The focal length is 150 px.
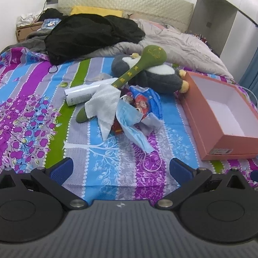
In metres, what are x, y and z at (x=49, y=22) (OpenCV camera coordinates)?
(-0.896, -1.224, 1.194)

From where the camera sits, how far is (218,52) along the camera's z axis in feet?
5.479

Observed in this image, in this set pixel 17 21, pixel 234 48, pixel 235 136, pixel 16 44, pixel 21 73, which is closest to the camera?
pixel 235 136

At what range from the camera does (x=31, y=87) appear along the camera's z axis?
1.611ft

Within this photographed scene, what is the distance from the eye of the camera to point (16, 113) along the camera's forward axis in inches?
15.46

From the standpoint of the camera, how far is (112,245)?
3.7 cm

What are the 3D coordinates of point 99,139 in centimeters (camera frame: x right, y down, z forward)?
(-8.1, 3.0, 40.5)

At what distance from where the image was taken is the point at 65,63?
0.634 metres

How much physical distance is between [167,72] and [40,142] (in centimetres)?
49.4

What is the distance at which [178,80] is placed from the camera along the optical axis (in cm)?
51.6

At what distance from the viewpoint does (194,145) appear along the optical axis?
44.5cm

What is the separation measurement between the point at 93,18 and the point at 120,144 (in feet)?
2.300

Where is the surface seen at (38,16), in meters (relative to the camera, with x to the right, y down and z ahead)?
(-1.108, -1.394, 1.187)

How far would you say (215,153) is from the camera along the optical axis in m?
0.384

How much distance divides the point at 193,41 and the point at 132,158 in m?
1.358

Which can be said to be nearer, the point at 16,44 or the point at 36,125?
the point at 36,125

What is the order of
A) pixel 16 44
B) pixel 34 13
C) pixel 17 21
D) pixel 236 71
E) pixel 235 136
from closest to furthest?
pixel 235 136, pixel 16 44, pixel 17 21, pixel 34 13, pixel 236 71

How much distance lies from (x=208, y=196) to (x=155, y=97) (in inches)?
16.63

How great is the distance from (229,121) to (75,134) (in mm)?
642

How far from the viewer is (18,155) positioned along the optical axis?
310 mm

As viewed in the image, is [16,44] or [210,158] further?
[16,44]

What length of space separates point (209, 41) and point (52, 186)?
8.478 ft

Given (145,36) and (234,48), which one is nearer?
(145,36)
